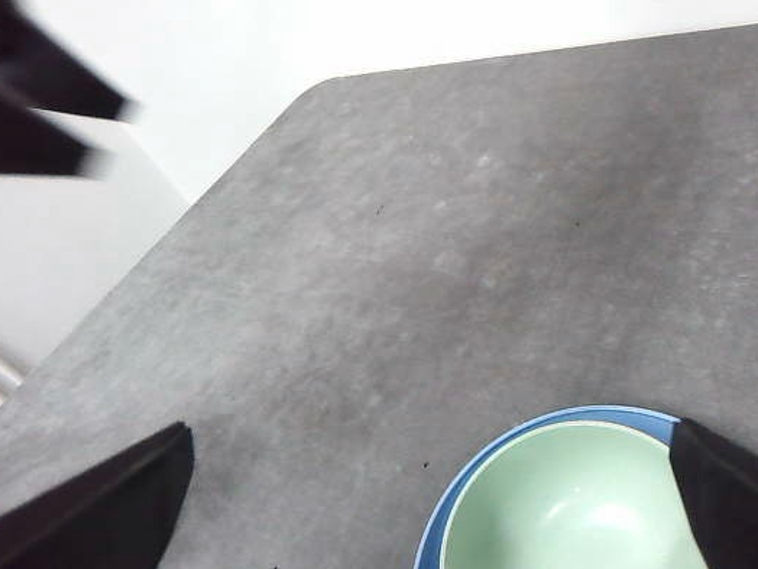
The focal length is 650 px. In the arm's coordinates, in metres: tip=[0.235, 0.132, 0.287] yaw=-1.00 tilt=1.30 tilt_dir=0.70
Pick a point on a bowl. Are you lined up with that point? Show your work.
Bowl: pixel (579, 533)
Going straight down, the gripper lands: below the image
Offset right in the image ≈ -0.028 m
Offset up in the image ≈ 0.125 m
Image right, in the arm's axes = (cos(yaw), sin(yaw)) = (cos(-1.00), sin(-1.00)) = (0.540, -0.841)
Image up, in the arm's axes = (-sin(yaw), cos(yaw)) = (0.841, 0.540)
Move = offset right × image right + offset up × image up = -0.028 × (0.540, -0.841) + 0.125 × (0.841, 0.540) = (0.090, 0.091) m
New position = tip + move = (0.235, 0.132) + (0.090, 0.091) = (0.325, 0.223) m
Distance to move = √(0.090² + 0.091²) = 0.128 m
Lined up (within 0.02 m)? 0.128 ≥ 0.02, so no
